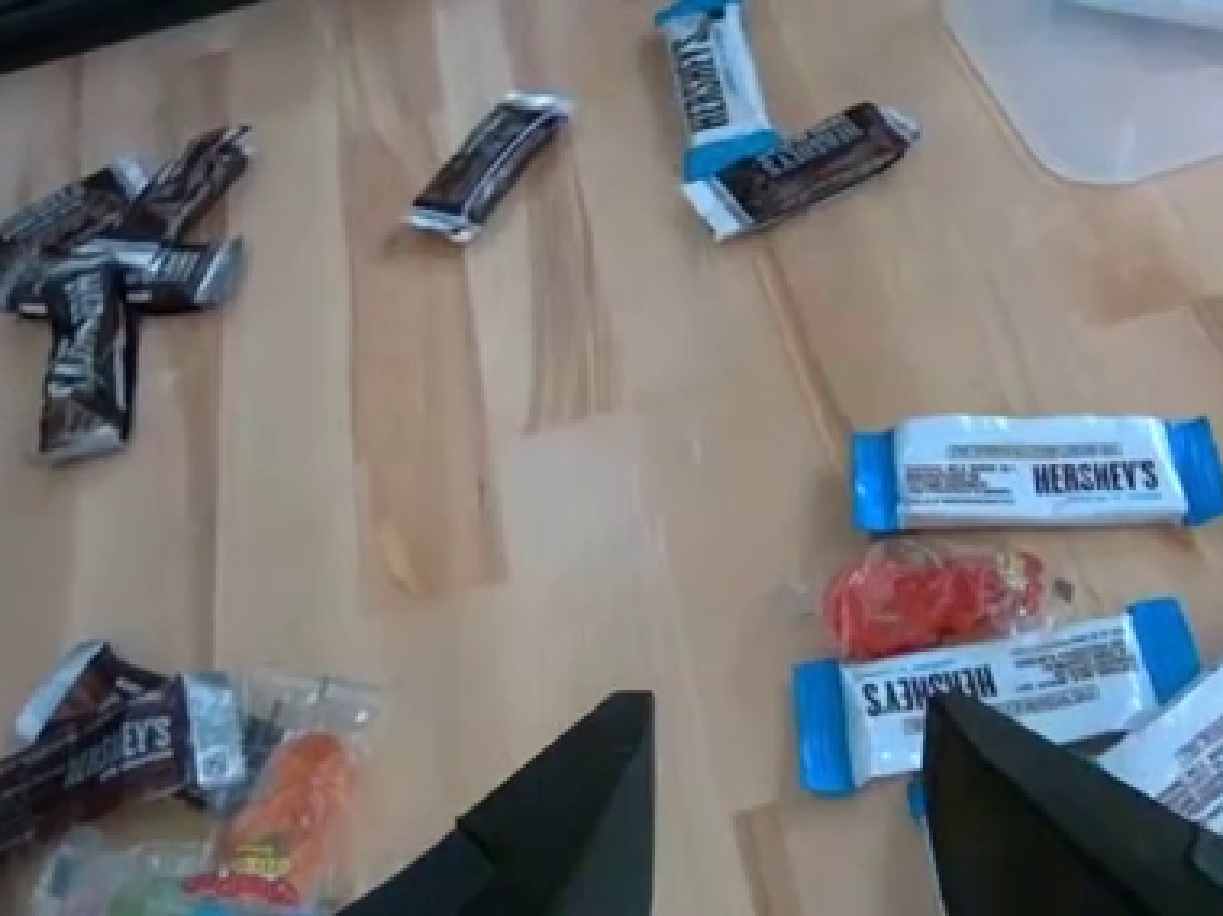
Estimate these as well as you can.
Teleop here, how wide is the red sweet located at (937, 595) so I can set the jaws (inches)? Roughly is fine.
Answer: 1 in
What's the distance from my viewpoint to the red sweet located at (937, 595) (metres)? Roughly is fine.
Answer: 0.25 m
